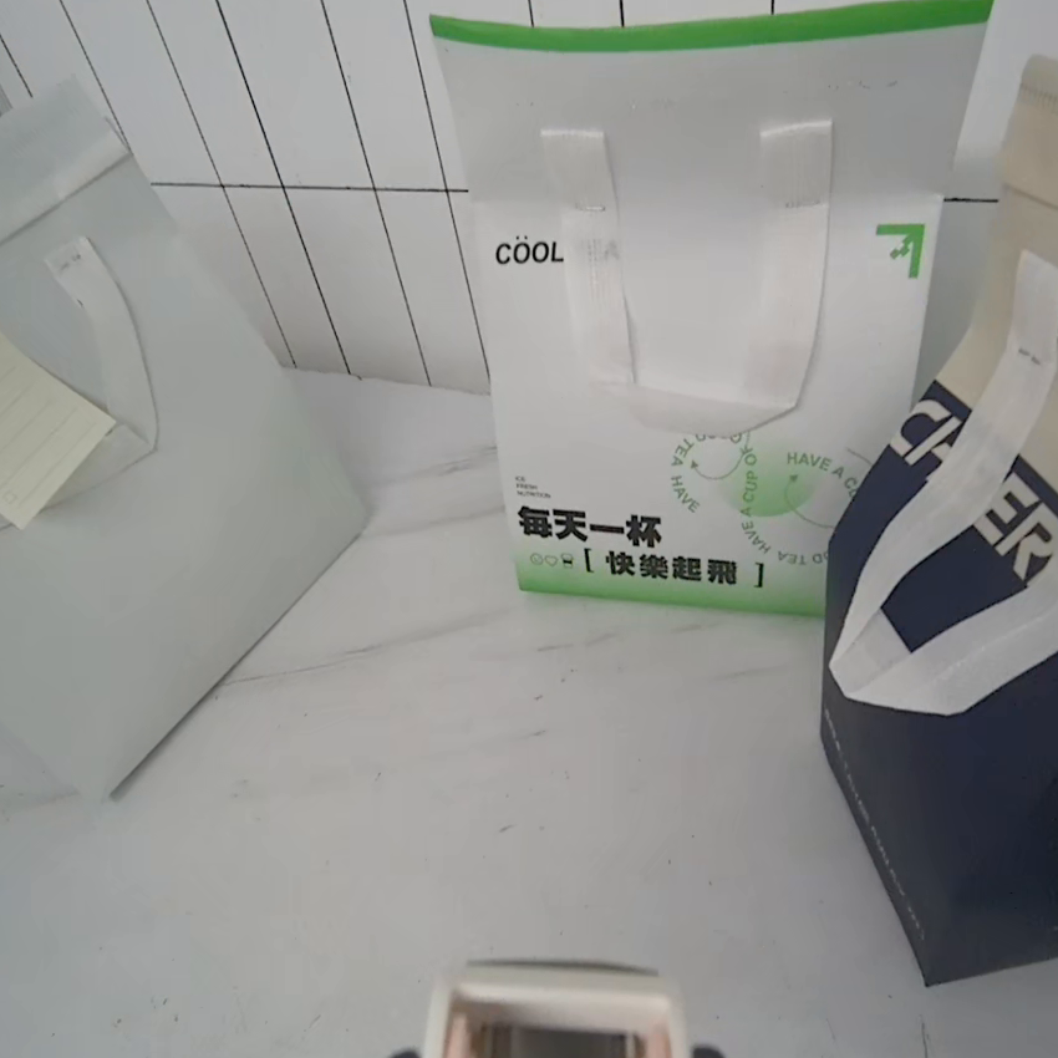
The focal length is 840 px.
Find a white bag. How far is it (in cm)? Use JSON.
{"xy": [708, 172], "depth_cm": 32.8}
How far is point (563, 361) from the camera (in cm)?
39.9
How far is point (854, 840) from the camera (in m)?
0.372
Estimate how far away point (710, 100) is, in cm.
30.2
